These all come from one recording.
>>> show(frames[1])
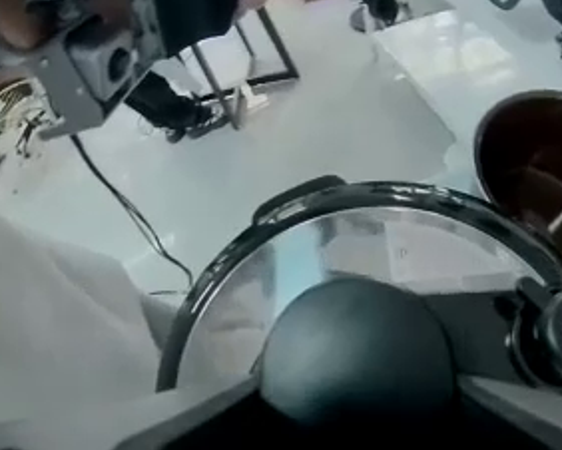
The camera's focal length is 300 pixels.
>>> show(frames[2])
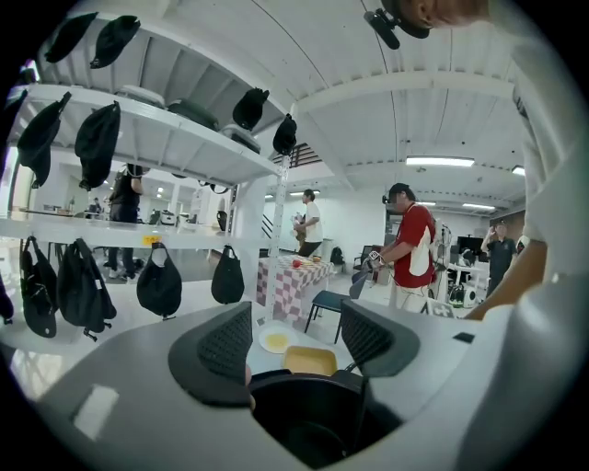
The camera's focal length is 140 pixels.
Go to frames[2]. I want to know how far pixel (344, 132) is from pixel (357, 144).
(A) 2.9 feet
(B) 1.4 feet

(B) 1.4 feet

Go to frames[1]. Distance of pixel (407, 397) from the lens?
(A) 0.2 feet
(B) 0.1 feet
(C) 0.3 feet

(C) 0.3 feet

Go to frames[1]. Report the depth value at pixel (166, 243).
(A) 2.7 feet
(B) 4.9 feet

(B) 4.9 feet

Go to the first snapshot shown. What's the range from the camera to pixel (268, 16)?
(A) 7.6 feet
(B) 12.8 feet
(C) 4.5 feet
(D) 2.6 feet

(C) 4.5 feet

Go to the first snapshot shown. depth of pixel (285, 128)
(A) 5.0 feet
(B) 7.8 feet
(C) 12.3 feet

(A) 5.0 feet

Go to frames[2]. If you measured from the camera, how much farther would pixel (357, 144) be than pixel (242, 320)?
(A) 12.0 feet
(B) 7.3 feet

(B) 7.3 feet

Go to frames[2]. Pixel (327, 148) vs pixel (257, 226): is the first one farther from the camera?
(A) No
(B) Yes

(B) Yes

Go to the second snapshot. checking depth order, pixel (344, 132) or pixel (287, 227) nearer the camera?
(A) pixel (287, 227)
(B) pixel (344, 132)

(B) pixel (344, 132)

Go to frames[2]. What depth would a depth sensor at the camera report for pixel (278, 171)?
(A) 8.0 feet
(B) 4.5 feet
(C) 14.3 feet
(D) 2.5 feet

(D) 2.5 feet

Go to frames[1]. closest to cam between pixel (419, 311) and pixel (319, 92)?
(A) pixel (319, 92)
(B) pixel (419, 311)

(B) pixel (419, 311)

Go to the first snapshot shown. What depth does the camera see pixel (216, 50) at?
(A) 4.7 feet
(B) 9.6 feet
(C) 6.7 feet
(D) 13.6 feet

(C) 6.7 feet

